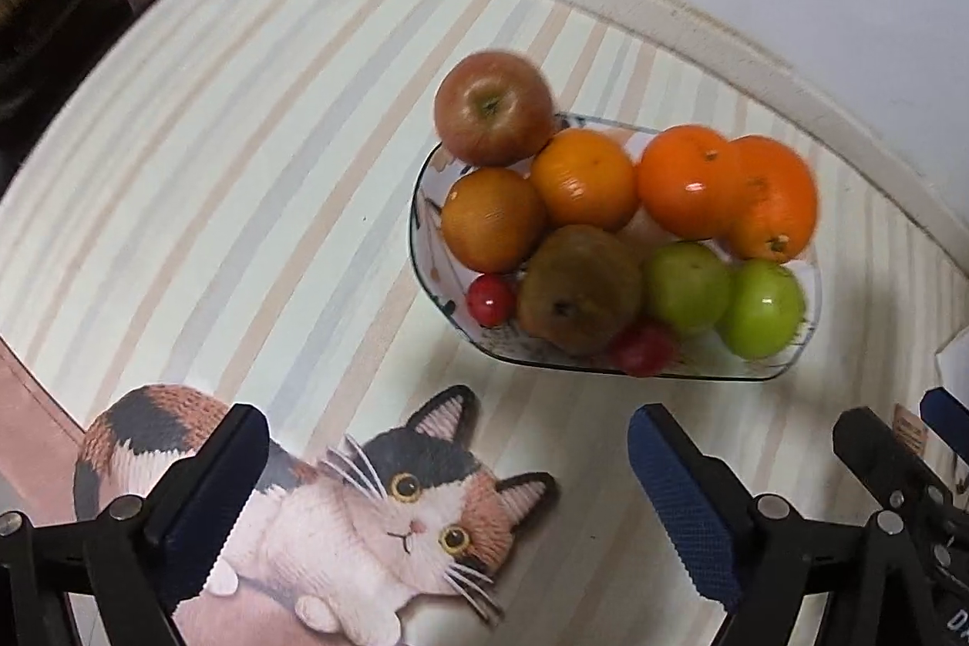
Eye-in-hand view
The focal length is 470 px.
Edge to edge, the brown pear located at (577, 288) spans 0.056 meters.
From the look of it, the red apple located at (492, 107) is 0.212 meters from the camera.
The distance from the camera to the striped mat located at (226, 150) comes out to 0.298 meters.
